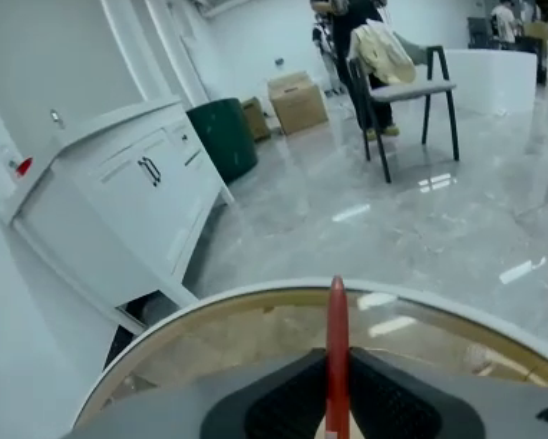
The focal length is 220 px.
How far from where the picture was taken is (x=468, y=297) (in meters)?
0.432

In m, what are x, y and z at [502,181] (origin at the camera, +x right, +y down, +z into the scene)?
(1.063, -0.221, 0.669)

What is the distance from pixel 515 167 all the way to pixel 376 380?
140.8 cm

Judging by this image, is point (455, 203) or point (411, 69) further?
point (411, 69)

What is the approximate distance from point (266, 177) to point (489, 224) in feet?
4.982

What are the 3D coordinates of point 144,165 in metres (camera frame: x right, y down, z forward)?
(-0.535, -0.221, 0.871)

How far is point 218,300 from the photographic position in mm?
238

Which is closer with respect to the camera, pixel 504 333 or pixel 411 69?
pixel 504 333

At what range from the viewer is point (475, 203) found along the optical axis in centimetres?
66.5

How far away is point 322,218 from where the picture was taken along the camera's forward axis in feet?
3.366

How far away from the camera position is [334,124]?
2.306 m

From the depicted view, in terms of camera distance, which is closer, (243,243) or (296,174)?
(243,243)

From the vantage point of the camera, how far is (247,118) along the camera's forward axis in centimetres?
261.6

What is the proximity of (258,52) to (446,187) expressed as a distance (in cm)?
479.4

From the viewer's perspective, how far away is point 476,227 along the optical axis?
22.95 inches

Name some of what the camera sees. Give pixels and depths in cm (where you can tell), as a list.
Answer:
- green bin (223, 138): 177.0 cm
- red pen (337, 327): 10.5 cm
- round wooden table (217, 345)
- chair (409, 92): 76.1 cm

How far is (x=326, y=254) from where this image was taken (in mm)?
832

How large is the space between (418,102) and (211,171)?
7.896 feet
